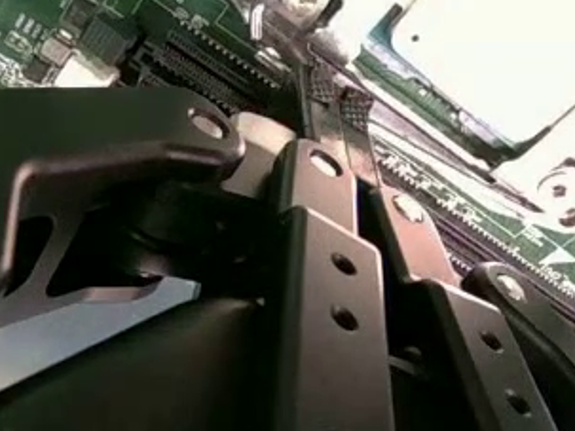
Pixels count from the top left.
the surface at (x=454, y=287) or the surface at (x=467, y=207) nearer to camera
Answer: the surface at (x=454, y=287)
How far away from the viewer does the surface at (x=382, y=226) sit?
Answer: approximately 13 cm
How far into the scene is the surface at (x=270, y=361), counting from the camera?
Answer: approximately 8 cm
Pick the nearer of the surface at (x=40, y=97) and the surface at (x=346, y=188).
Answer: the surface at (x=40, y=97)
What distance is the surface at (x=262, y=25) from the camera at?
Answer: approximately 14 cm
